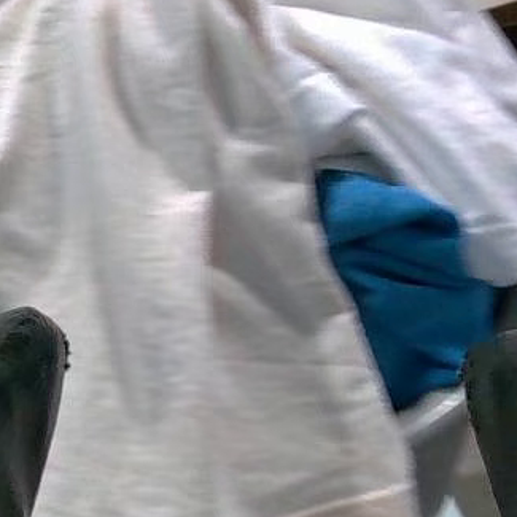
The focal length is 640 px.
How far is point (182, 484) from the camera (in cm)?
20.2
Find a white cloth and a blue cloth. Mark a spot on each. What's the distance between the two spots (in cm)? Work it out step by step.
White cloth: at (115, 186), depth: about 21.0 cm
Blue cloth: at (395, 242), depth: about 20.5 cm
Offset in the image plane: about 9.2 cm
Depth offset = 21.0 - 20.5 = 0.5 cm
Distance = sqrt(offset in the image plane^2 + depth offset^2) = sqrt(9.2^2 + 0.5^2) = 9.2 cm
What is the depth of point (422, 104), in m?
0.21
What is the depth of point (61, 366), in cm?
10.4
